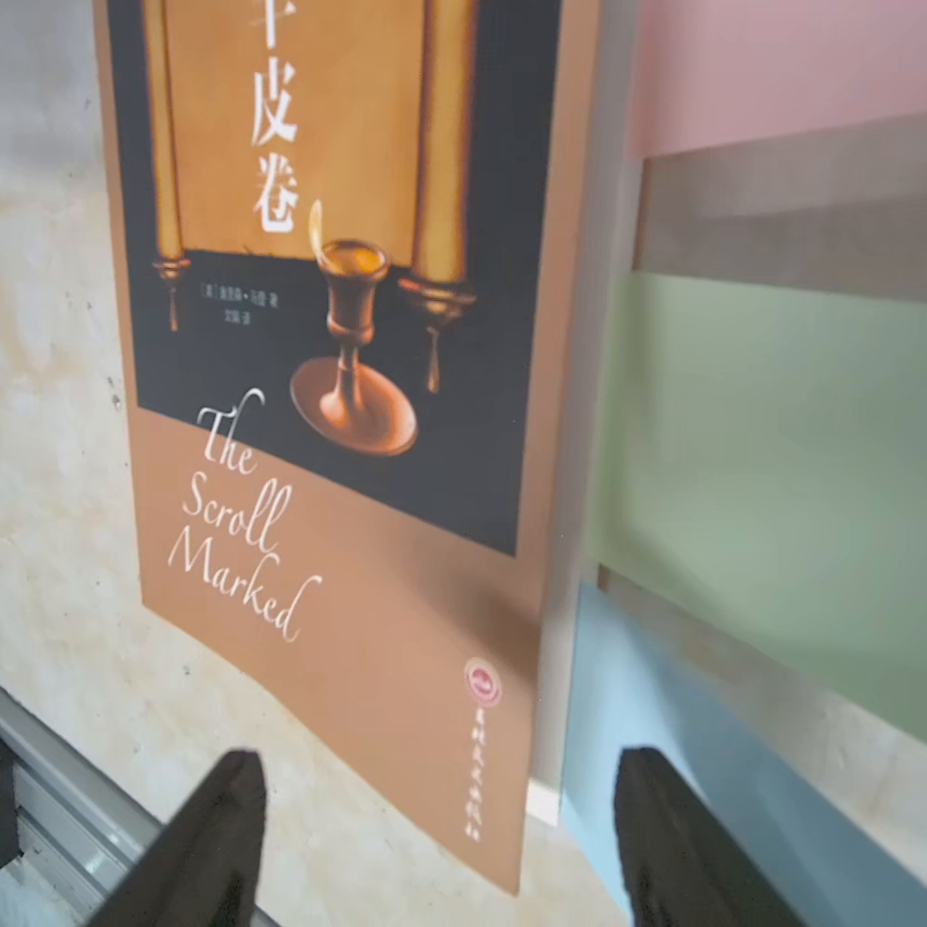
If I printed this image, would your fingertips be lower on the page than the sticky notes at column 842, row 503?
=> Yes.
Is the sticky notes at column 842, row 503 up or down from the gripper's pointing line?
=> Move the gripper up.
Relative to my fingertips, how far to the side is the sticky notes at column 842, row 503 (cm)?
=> About 6.7 centimetres to the right.
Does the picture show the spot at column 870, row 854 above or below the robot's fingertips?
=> The spot at column 870, row 854 appears below the robot's fingertips in the picture.
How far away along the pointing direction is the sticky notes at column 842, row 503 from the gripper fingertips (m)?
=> That'd be 0.024 metres.
